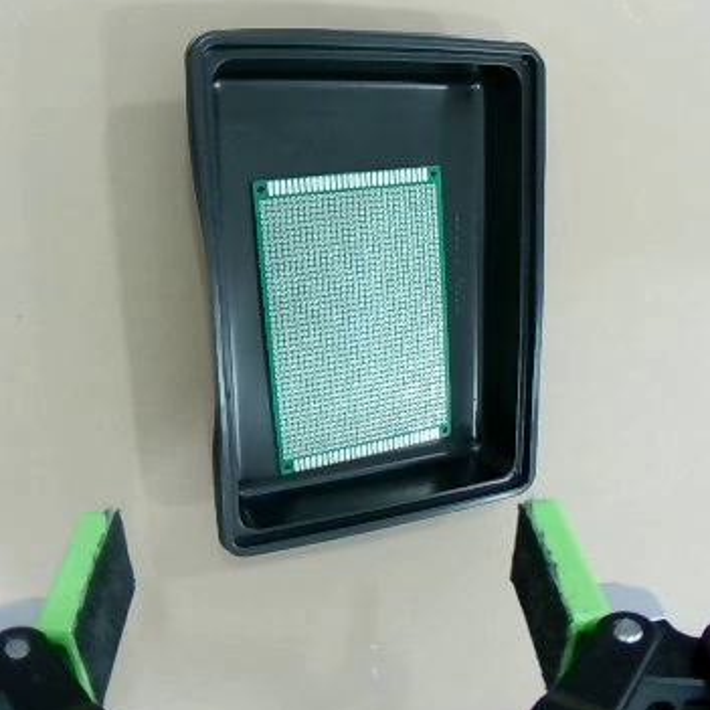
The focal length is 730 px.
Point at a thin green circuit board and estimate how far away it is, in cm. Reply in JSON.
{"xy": [350, 243], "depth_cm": 28.8}
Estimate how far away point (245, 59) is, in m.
0.238
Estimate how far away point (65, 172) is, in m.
0.248
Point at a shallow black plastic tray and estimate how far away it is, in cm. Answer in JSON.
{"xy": [306, 102], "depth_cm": 27.3}
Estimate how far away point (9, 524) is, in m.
0.260
